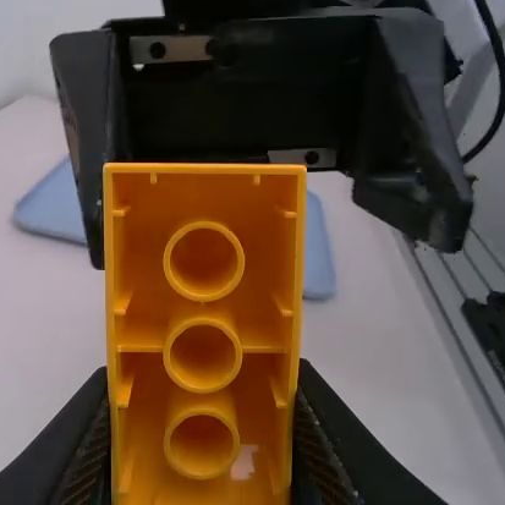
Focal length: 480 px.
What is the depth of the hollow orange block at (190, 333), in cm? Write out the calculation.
Real size ≈ 3.2 cm
Endpoints: (108, 333), (300, 333)
Size in pixels = 300 − 108 = 192 px
Depth = focal length × real size ÷ size in pixels = 480 × 3.2 ÷ 192 = 8.0 cm
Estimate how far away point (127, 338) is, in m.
0.084
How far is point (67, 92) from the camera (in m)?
0.124
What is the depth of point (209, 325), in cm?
8.9
